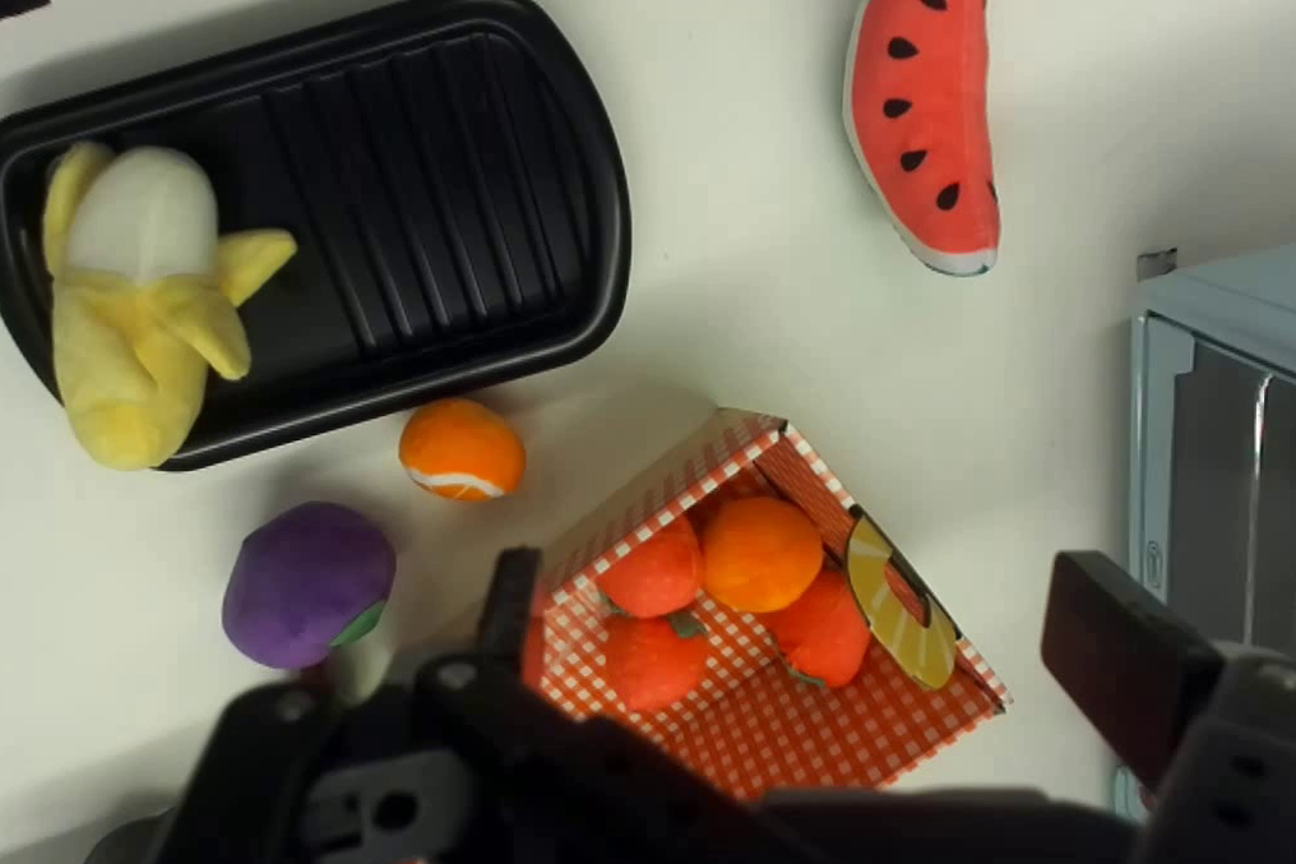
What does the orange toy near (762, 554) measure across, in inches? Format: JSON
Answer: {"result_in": 2.3}
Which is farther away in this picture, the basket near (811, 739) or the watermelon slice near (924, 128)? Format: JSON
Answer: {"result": "basket"}
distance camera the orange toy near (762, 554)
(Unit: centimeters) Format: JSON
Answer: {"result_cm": 43.0}
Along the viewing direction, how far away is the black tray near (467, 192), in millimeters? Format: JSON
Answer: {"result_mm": 399}
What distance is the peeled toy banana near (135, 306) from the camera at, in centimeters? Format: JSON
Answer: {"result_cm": 35.8}
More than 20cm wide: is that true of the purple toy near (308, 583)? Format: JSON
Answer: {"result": false}
